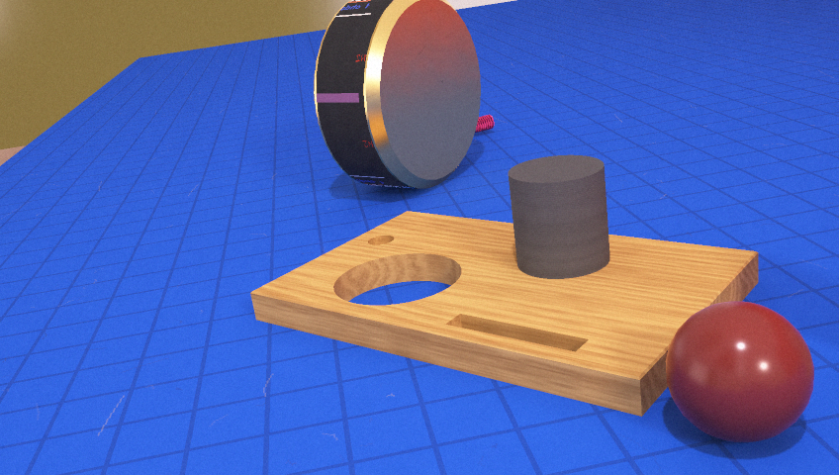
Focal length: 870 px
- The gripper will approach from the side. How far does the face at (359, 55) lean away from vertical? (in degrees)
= 31
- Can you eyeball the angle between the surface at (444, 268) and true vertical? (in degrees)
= 0
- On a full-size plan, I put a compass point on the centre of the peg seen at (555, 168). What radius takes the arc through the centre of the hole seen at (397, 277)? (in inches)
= 2
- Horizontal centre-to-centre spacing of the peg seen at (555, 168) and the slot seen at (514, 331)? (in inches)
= 2
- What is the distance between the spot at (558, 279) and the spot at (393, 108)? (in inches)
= 5
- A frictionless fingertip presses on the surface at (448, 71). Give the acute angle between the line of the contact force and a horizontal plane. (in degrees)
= 0
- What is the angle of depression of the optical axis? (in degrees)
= 19
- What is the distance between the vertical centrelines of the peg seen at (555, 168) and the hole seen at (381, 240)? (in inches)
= 3
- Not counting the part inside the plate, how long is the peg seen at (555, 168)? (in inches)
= 1
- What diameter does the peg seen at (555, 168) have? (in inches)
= 1
